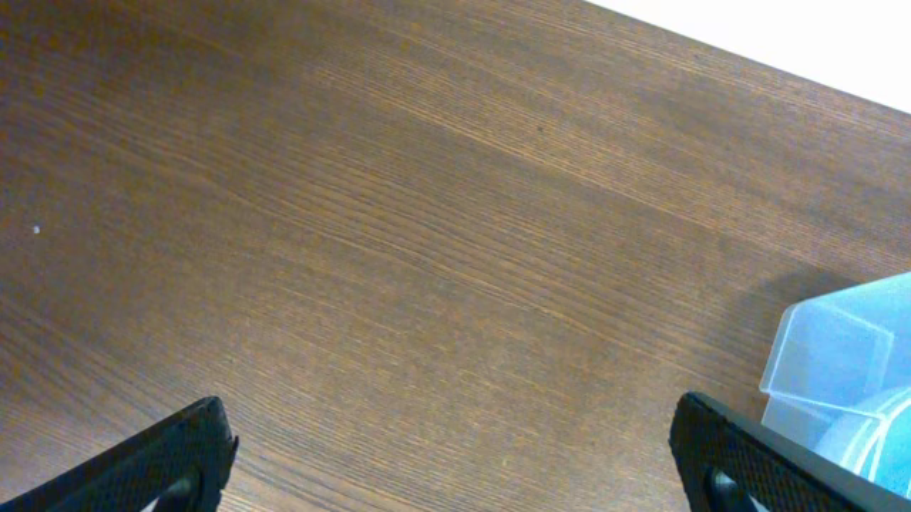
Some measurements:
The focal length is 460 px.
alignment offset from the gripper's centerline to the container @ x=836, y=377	25.4 cm to the right, 13.5 cm down
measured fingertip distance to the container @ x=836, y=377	33.4 cm
